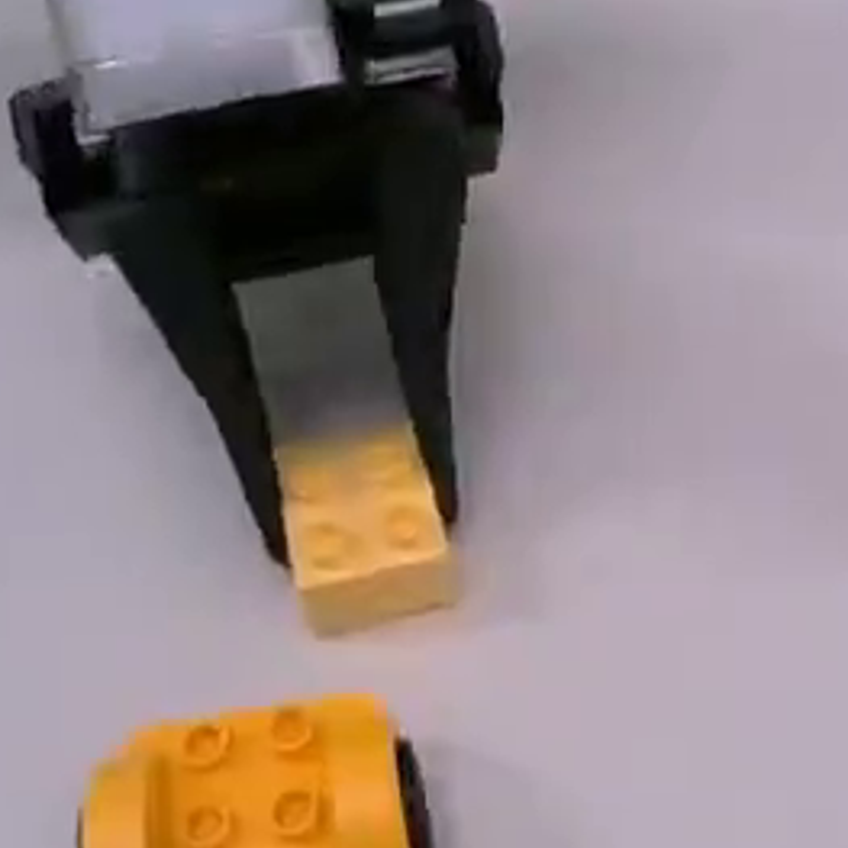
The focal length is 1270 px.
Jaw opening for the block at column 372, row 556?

32 mm.

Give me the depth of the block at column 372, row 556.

258 mm.

